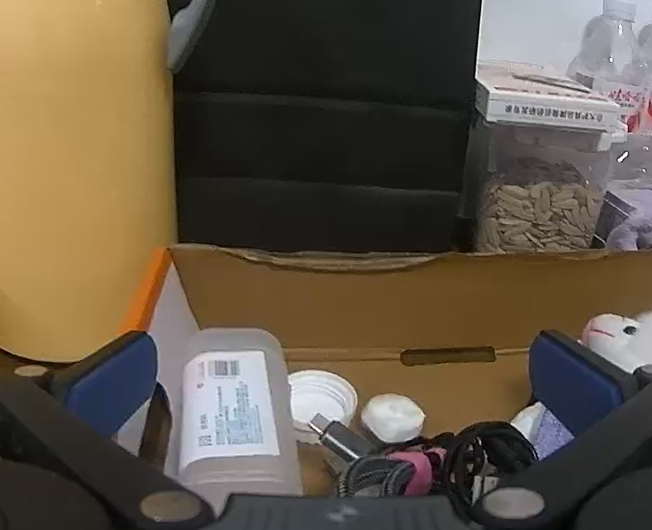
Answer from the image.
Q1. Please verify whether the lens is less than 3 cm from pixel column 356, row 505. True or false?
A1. False

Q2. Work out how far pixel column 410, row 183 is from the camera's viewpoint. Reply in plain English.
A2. About 43 cm from the camera.

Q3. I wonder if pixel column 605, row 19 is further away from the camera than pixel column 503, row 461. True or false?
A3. True

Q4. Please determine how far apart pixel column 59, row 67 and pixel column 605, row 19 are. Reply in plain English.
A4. It comes to 46 cm.

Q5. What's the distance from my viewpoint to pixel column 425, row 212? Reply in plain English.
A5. Somewhere near 44 cm.

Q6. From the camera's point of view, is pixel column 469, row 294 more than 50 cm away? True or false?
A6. False

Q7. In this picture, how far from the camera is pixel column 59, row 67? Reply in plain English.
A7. About 25 cm from the camera.

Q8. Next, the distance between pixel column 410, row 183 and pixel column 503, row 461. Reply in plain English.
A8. About 26 cm apart.

